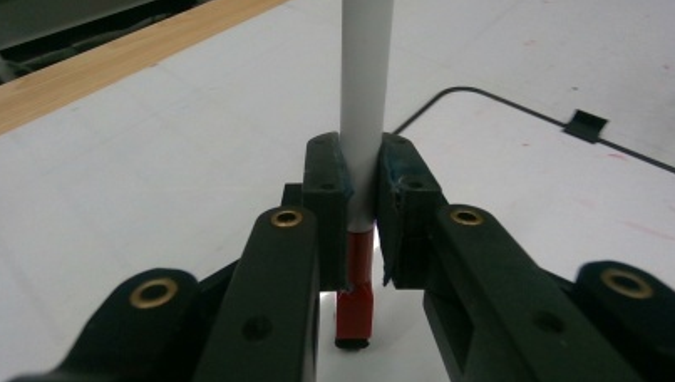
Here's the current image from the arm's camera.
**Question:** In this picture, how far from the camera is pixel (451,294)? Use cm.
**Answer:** ~7.2 centimeters

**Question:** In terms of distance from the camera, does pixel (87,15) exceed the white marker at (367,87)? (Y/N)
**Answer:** Y

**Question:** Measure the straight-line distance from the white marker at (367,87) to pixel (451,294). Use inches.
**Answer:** ~2.0 inches

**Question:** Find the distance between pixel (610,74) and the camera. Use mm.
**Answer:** ~226 millimeters

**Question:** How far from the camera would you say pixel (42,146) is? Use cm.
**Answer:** ~19.2 centimeters

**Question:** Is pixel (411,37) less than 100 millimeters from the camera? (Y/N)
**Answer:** N

